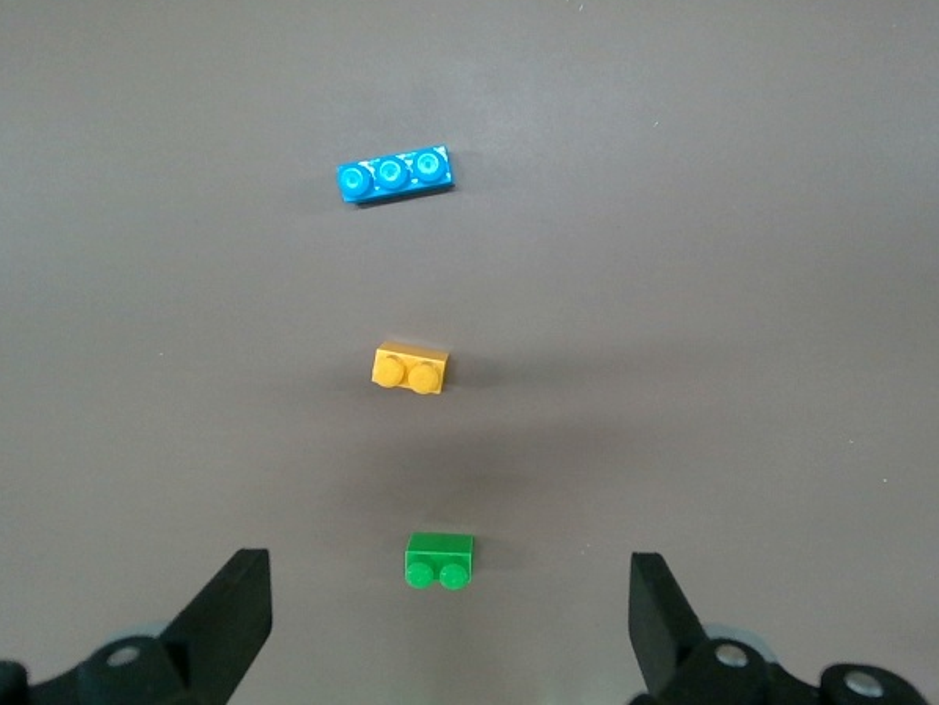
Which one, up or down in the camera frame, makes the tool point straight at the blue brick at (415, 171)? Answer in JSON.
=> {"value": "up"}
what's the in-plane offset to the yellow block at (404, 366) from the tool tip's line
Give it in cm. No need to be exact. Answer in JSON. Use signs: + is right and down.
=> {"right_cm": -7, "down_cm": 0}
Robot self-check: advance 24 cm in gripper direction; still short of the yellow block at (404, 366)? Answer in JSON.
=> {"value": true}
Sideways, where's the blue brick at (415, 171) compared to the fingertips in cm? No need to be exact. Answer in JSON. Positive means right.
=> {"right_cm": -5}
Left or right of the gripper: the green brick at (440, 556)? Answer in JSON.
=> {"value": "left"}
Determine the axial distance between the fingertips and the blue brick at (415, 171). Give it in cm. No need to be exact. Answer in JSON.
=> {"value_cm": 36}
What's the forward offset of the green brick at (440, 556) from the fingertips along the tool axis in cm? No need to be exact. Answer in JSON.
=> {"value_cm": 40}
